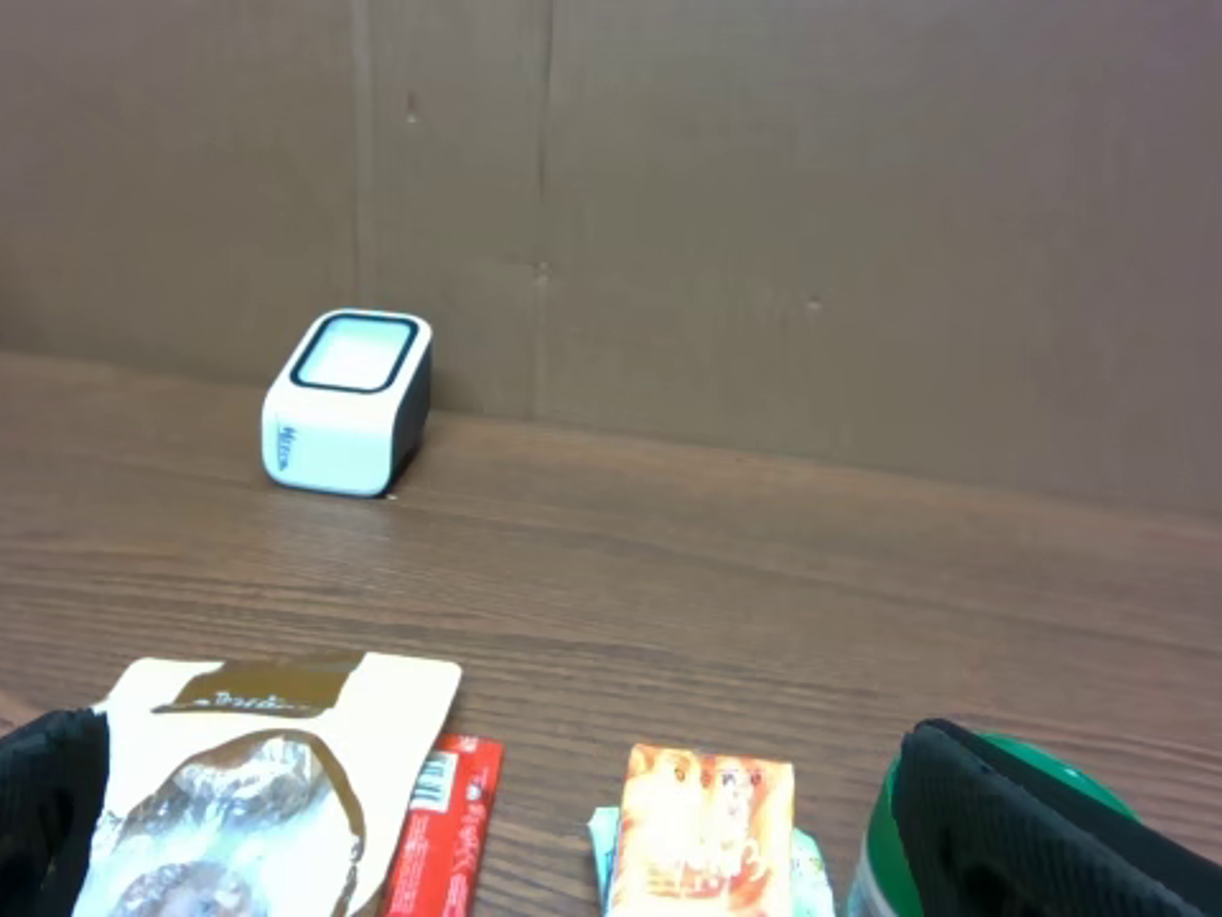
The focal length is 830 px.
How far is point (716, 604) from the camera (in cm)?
44.0
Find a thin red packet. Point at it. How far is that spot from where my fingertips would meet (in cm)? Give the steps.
Where the fingertips would meet: pixel (502, 759), depth ≈ 9.5 cm
Thin red packet: pixel (464, 788), depth ≈ 30.9 cm
Forward = object depth - fingertip depth = 30.9 - 9.5 = 21.4 cm
Right of the fingertips ≈ -1.5 cm
Down from the fingertips ≈ 9.0 cm
Distance = sqrt(forward^2 + right^2 + down^2) = sqrt(21.4^2 + (-1.5)^2 + 9.0^2) = 23.3 cm
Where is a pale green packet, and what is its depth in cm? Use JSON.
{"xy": [808, 874], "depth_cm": 23.5}
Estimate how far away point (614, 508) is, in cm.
53.4
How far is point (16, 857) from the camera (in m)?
0.08
